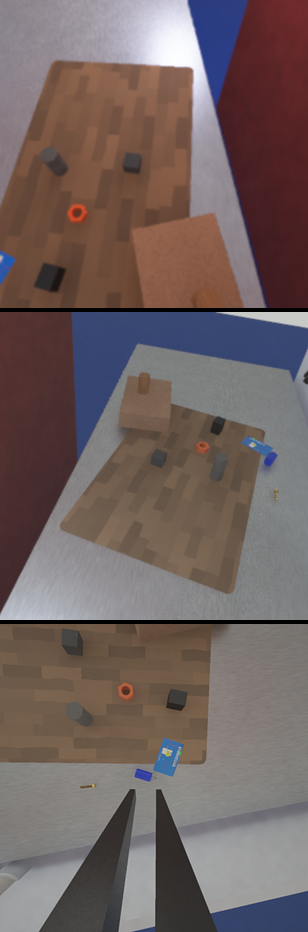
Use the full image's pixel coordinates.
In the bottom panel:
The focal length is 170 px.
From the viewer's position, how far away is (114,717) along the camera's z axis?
409 millimetres

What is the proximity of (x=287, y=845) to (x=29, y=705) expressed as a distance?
2.143 feet

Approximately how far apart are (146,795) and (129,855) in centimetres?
15.8

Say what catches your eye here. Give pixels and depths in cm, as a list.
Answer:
- cylinder [78,714]: 33.6 cm
- block [176,700]: 37.5 cm
- nut [125,687]: 39.5 cm
- card [168,757]: 42.7 cm
- bolt [88,786]: 41.5 cm
- plug [145,775]: 40.3 cm

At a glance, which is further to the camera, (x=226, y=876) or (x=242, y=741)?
(x=242, y=741)

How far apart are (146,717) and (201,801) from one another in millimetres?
256

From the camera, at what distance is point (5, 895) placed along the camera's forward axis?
0.365 meters

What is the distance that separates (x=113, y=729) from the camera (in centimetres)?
41.2

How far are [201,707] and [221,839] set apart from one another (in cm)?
33.4

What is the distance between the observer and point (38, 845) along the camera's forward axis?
1.405ft

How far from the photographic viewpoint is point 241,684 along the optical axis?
0.424 meters

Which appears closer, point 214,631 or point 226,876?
point 226,876

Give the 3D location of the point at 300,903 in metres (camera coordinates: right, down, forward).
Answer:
(1.313, 1.125, 1.522)

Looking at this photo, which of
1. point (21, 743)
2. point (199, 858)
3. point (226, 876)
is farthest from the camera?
point (21, 743)

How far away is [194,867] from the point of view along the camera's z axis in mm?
344

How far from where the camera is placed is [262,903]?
4.906 ft

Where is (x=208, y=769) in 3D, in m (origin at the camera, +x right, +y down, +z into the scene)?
(0.140, -0.022, 0.440)

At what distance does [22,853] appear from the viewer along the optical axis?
0.428 m
